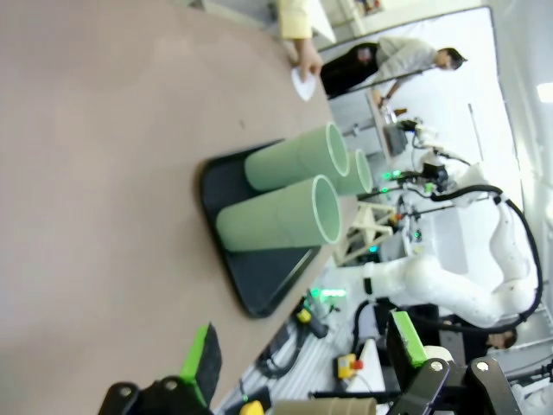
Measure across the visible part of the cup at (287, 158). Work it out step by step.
True span: about 17.1 cm
Opposite edges: (244, 167), (345, 147)
Span in the image = sqrt((345 - 244)^2 + (167 - 147)^2) = 103 px
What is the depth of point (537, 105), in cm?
267.4
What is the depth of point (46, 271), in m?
0.229
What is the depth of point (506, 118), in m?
2.851
